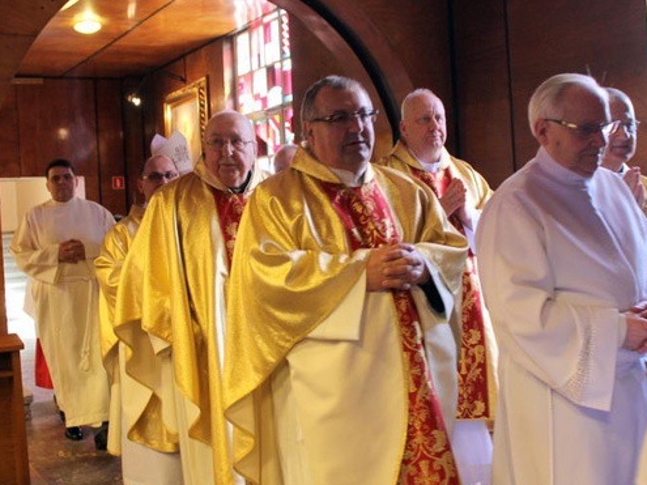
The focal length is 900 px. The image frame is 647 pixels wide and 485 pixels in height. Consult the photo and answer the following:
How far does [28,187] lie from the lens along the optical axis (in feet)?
44.3

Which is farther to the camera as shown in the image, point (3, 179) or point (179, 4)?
point (3, 179)

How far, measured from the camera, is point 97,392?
5873 mm

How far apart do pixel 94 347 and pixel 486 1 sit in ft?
11.5

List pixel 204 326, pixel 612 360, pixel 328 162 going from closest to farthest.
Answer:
1. pixel 612 360
2. pixel 328 162
3. pixel 204 326

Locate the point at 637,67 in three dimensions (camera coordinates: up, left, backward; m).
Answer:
(1.03, -1.85, -5.31)

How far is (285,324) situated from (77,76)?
1241 cm

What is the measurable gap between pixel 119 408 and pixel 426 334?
231 centimetres

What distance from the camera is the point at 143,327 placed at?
12.3ft

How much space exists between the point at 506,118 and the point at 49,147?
10008 millimetres

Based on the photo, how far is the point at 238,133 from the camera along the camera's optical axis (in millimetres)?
3747

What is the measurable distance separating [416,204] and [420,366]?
0.62 meters

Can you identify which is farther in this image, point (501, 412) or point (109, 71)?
point (109, 71)

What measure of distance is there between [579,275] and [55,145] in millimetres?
12872

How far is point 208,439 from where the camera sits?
354 centimetres

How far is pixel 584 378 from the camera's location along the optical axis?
8.16ft

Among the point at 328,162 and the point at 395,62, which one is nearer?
the point at 328,162

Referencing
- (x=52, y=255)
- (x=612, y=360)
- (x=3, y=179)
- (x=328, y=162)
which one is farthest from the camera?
(x=3, y=179)

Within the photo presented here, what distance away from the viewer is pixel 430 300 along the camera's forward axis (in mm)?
2903

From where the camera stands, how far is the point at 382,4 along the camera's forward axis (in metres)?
5.89

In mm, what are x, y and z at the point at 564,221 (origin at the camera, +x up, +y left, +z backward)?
(61, -704, -2632)

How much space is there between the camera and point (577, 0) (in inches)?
220

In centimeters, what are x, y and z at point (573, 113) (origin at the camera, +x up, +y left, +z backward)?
(38, -72, -261)
